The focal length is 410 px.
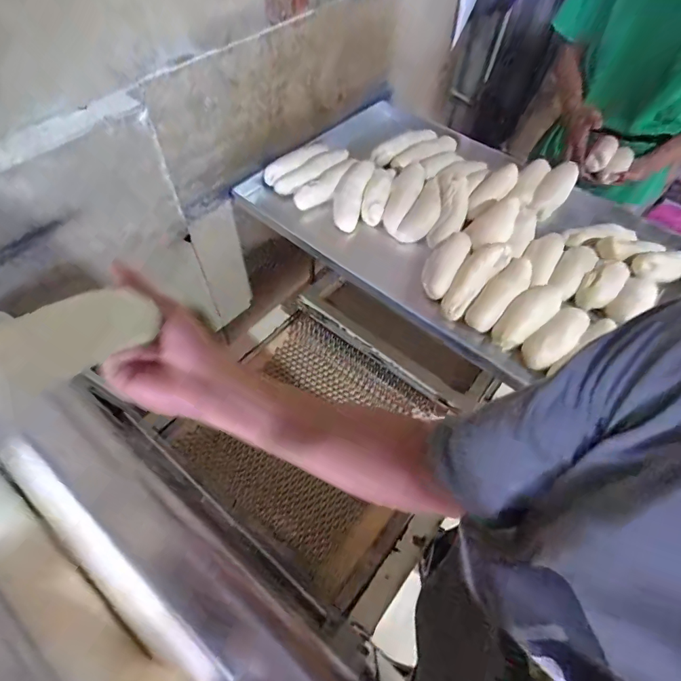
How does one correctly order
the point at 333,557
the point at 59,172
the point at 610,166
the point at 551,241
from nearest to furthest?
the point at 59,172, the point at 333,557, the point at 551,241, the point at 610,166

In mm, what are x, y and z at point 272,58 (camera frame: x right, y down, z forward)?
(-110, -456, 659)

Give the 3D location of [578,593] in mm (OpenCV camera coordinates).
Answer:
(123, 130, 210)

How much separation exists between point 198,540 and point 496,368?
0.41 m

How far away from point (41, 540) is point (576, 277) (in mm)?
769

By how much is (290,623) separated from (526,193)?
74.3cm

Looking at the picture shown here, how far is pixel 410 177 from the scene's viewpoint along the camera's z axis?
0.77 meters

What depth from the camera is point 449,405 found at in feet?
2.29

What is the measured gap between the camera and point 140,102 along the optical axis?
0.53 meters

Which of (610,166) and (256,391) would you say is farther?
(610,166)

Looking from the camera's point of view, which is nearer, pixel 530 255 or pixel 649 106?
pixel 530 255

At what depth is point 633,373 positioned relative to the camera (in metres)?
0.23

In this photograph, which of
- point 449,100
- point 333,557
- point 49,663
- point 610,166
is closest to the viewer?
point 49,663

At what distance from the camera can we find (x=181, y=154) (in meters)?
0.63

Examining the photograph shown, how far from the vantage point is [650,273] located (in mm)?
652

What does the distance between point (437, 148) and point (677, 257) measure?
473mm

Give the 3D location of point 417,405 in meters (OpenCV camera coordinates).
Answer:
(0.138, 0.117, 0.733)

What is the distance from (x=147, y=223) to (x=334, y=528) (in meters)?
0.57

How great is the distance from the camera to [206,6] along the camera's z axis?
603mm

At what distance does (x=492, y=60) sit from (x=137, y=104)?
7.041ft

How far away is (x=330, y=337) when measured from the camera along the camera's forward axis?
799 millimetres

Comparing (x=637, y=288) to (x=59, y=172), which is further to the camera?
(x=637, y=288)

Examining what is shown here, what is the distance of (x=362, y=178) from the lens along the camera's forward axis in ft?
2.46
